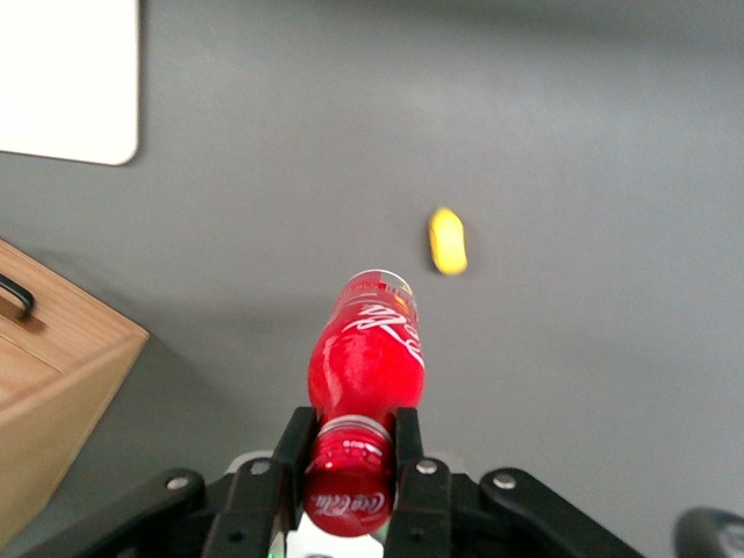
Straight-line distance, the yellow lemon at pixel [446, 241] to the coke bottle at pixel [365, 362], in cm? In the real scene, the yellow lemon at pixel [446, 241] and the coke bottle at pixel [365, 362] are separated by 45.4 cm, point to point.
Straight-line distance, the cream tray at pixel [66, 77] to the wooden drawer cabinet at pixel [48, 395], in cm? In the real scene, the cream tray at pixel [66, 77] and the wooden drawer cabinet at pixel [48, 395] are separated by 41.5 cm, point to point.
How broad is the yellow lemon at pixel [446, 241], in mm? Edge to edge, the yellow lemon at pixel [446, 241] spans 50 mm.
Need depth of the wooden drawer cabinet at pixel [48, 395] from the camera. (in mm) The distance between the lens and the wooden drawer cabinet at pixel [48, 395] is 467 mm.
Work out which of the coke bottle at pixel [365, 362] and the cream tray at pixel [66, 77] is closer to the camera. Of the two, the coke bottle at pixel [365, 362] and the cream tray at pixel [66, 77], the one nearest the camera is the coke bottle.
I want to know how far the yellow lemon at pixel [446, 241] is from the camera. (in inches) The camera is separated from the yellow lemon at pixel [446, 241] by 23.5 in.
